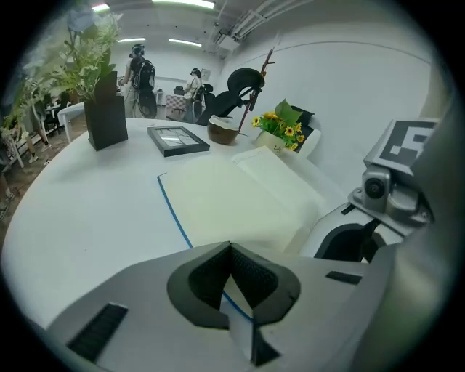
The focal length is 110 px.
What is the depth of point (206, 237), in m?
0.106
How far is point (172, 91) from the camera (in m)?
3.747
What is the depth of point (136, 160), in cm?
15.2
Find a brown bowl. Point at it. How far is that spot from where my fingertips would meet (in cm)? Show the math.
Where the fingertips would meet: at (239, 235), depth ≈ 11.0 cm
Brown bowl: at (220, 134), depth ≈ 29.6 cm
Forward = object depth - fingertip depth = 29.6 - 11.0 = 18.6 cm
Right of the fingertips ≈ -4.0 cm
Down from the fingertips ≈ -19.7 cm
Straight-line distance = √(forward² + right² + down²) = √(18.6² + (-4.0)² + (-19.7)²) = 27.4 cm
